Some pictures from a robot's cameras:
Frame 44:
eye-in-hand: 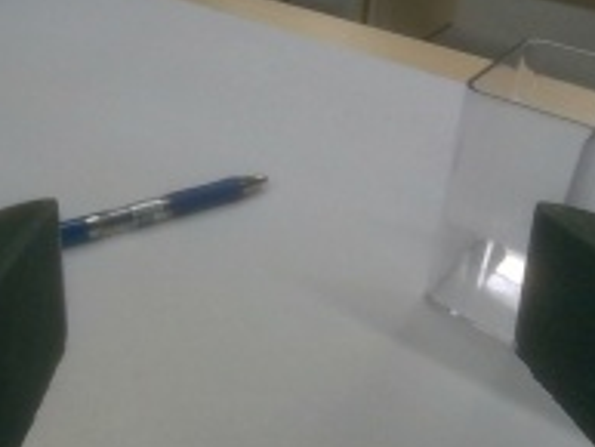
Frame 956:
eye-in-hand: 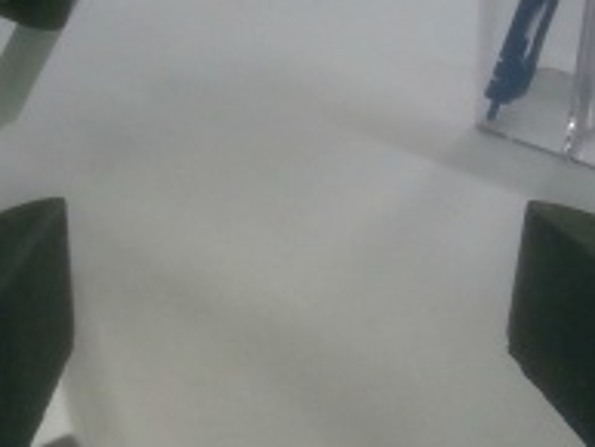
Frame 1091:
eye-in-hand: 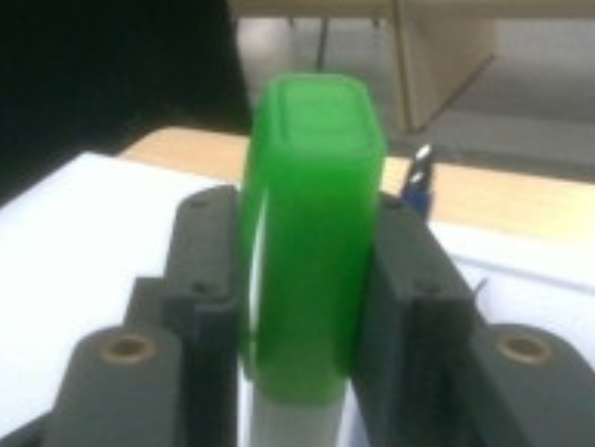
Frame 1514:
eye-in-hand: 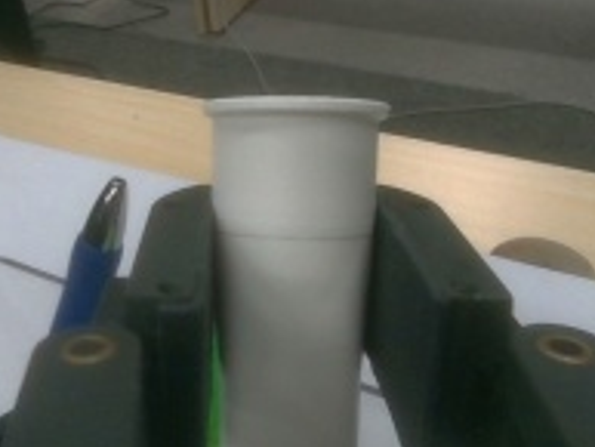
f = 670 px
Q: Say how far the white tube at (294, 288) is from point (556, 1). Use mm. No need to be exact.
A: I'd say 2059 mm.
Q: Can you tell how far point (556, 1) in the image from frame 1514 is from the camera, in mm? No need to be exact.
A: Depth: 1906 mm.
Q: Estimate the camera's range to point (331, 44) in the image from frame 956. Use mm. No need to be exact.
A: Around 375 mm.
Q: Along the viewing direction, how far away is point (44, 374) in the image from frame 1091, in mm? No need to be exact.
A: 378 mm or so.
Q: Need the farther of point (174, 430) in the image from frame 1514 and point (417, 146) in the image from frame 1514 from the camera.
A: Probably point (417, 146) in the image from frame 1514.
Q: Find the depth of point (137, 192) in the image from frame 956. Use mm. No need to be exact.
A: Roughly 303 mm from the viewpoint.
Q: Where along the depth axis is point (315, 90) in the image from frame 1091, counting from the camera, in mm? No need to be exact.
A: The camera is 89 mm from point (315, 90) in the image from frame 1091.
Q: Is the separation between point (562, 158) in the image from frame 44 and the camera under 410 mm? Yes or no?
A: yes
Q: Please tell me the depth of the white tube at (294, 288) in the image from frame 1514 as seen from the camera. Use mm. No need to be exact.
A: I'd estimate 77 mm.
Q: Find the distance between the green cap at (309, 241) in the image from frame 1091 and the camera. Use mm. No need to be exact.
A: It's roughly 82 mm from the lens.
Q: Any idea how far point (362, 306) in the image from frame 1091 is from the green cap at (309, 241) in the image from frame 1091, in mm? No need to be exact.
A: Just about 12 mm.
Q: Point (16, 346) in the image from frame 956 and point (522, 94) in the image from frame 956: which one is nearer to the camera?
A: I'd say point (16, 346) in the image from frame 956.
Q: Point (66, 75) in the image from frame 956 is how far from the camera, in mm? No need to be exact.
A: Somewhere near 393 mm.
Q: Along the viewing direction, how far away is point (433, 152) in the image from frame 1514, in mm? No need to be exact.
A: That's 397 mm.
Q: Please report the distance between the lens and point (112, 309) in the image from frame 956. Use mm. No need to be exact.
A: I'd estimate 254 mm.
